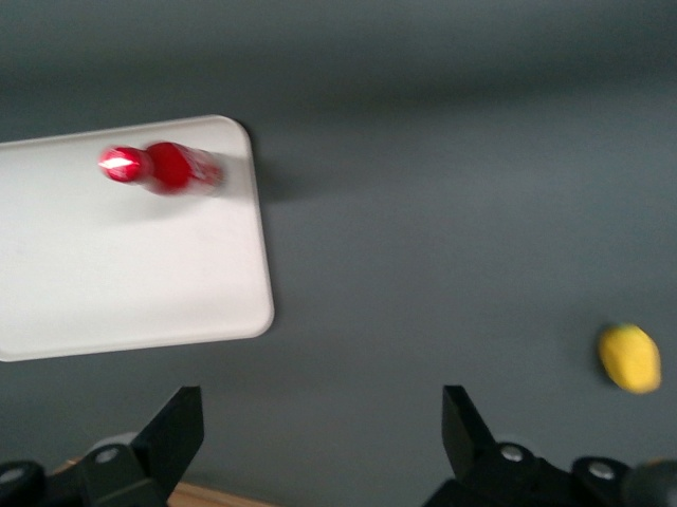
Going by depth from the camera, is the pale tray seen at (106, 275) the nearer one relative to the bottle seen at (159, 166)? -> No
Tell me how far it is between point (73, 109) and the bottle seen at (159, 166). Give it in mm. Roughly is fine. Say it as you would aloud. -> Two hundred thirty-one millimetres
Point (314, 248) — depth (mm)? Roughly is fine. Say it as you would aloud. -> Four hundred ninety-nine millimetres
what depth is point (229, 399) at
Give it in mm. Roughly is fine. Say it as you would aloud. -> Five hundred thirty-two millimetres
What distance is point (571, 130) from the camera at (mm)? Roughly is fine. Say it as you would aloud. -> Four hundred seventy-four millimetres
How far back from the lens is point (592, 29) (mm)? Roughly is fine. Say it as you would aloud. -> Four hundred fifty-seven millimetres
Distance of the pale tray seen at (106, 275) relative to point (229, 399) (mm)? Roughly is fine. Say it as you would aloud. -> Two hundred twenty-two millimetres
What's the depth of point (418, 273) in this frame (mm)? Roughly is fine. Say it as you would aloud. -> Five hundred two millimetres
